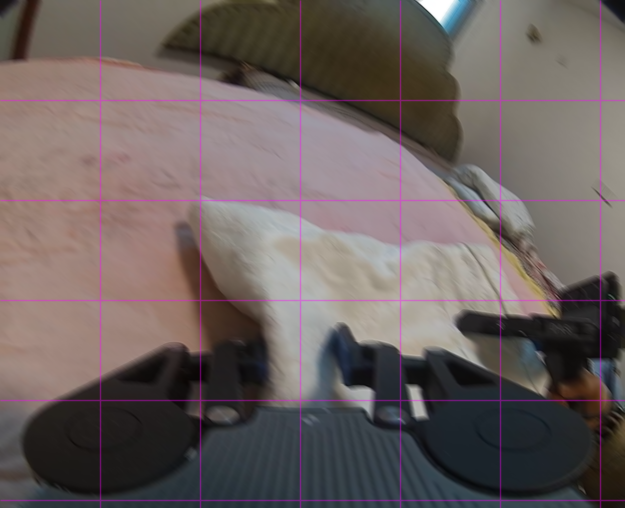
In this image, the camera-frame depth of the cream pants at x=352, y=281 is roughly 17.8 centimetres.
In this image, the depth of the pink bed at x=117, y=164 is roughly 19.6 centimetres.
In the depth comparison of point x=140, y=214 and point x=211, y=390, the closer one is point x=211, y=390.
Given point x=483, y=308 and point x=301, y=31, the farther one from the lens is point x=301, y=31.
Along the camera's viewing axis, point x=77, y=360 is 9.1 centimetres out.
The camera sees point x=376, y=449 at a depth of 5.1 centimetres.
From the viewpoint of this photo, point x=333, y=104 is 133.6 centimetres away.
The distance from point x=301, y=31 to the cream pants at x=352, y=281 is 135.5 centimetres.
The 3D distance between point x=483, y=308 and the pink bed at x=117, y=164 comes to 34.6 centimetres.
